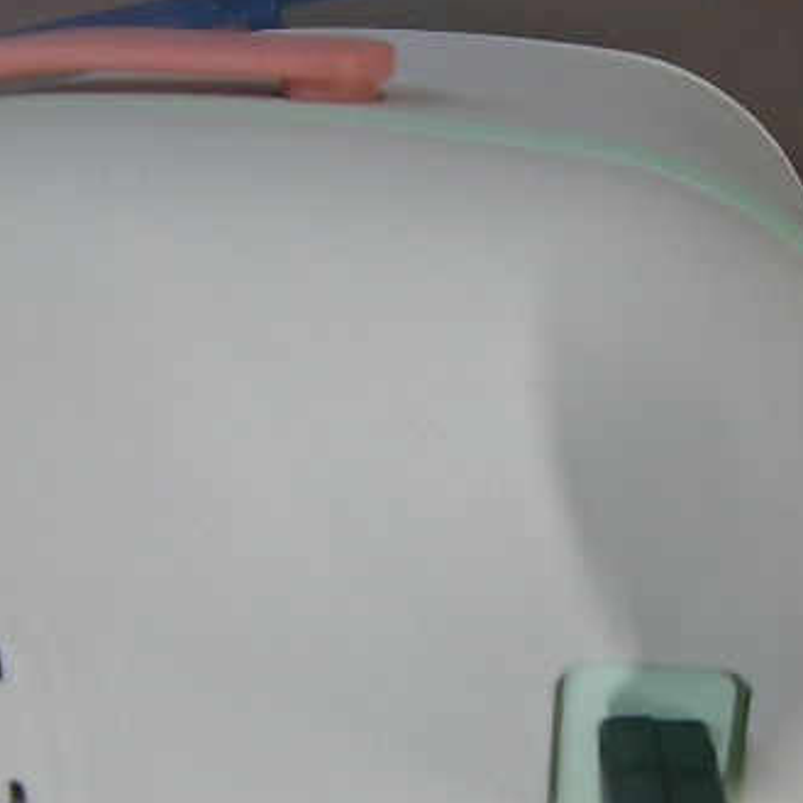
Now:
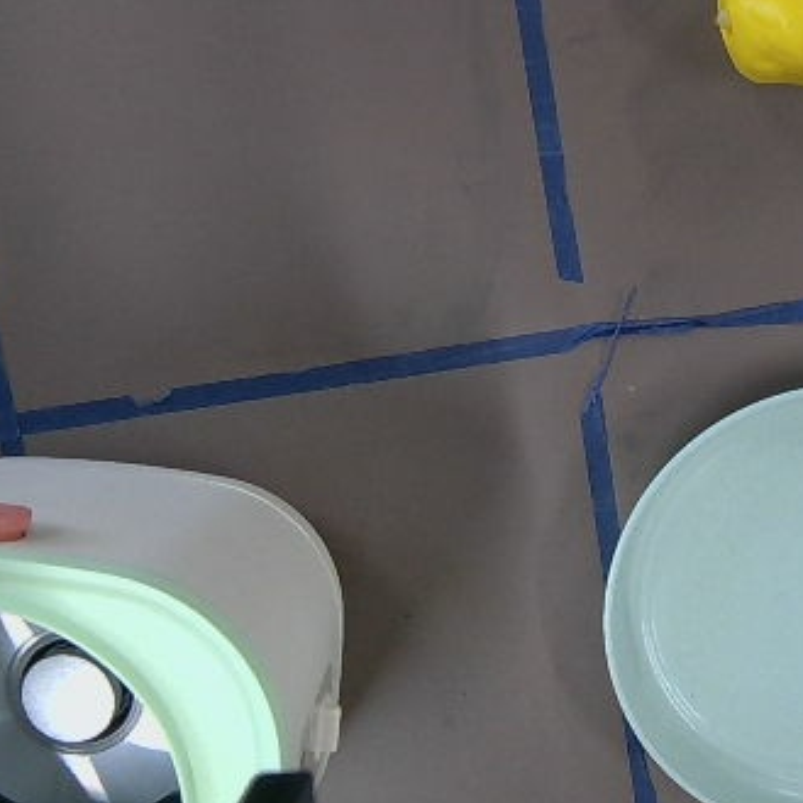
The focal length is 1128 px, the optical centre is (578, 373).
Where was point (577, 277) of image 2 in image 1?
out of view
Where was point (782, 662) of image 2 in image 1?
out of view
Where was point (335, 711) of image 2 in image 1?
out of view
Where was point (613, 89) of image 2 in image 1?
out of view
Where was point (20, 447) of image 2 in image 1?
[280, 30]
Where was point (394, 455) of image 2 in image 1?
out of view
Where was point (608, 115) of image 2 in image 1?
out of view
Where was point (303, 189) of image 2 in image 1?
out of view
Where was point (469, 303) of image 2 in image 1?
out of view
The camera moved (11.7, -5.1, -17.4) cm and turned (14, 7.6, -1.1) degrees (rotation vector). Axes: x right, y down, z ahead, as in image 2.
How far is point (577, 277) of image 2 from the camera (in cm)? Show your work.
Match in image 1: out of view, so can't triangulate
Estimated depth: about 46.8 cm
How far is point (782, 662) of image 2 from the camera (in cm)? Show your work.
Match in image 1: out of view, so can't triangulate
Estimated depth: about 48.8 cm
